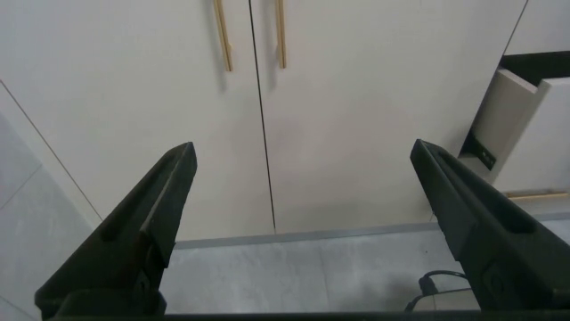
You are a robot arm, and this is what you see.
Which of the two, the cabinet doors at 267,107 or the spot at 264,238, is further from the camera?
That would be the spot at 264,238.
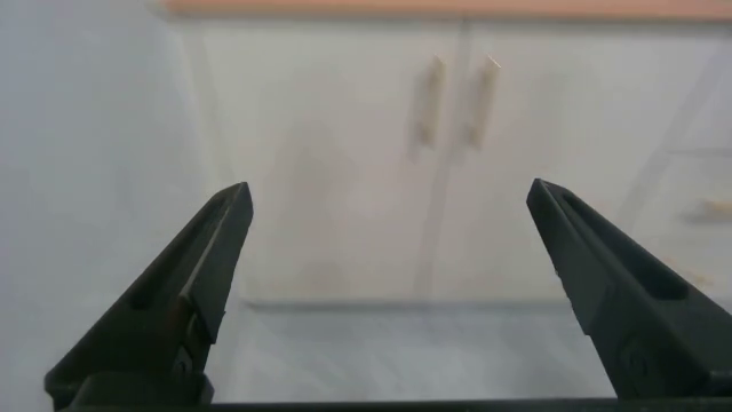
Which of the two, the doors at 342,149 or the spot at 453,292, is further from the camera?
That would be the spot at 453,292.
